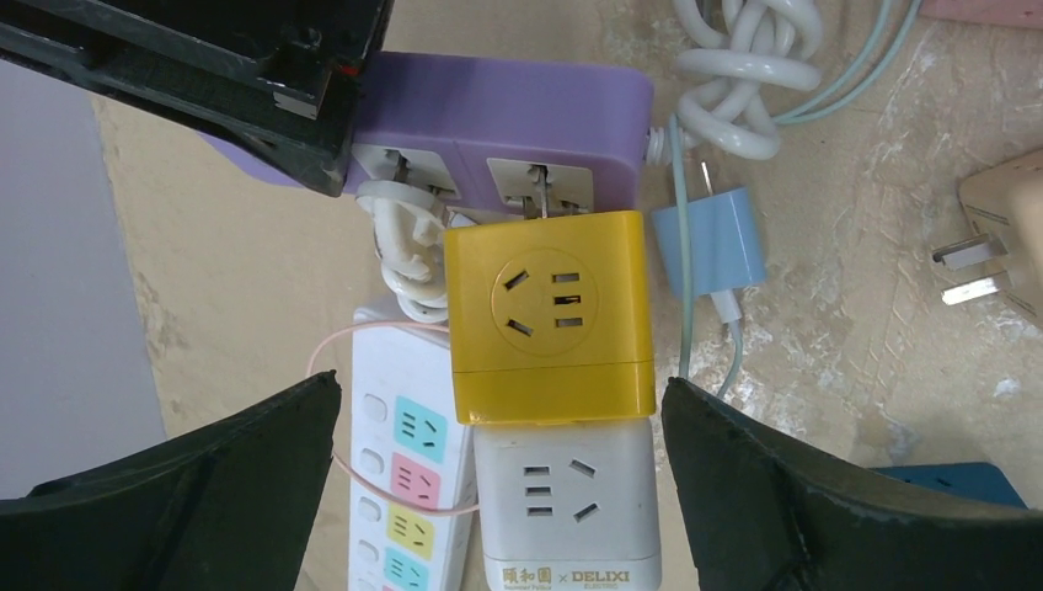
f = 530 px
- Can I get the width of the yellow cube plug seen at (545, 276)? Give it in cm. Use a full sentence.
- Edge to edge, the yellow cube plug seen at (545, 276) spans 5.3 cm.
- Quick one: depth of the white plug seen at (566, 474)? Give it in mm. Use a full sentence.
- Measured from the camera, the white plug seen at (566, 474) is 148 mm away.
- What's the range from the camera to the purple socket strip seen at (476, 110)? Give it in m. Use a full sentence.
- From where the picture was taken, the purple socket strip seen at (476, 110) is about 0.154 m away.
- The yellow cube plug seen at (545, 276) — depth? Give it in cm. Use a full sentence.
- Seen from the camera, the yellow cube plug seen at (545, 276) lies at a depth of 13.9 cm.
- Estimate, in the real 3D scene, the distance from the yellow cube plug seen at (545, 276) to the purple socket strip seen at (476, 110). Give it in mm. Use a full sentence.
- The yellow cube plug seen at (545, 276) and the purple socket strip seen at (476, 110) are 55 mm apart.
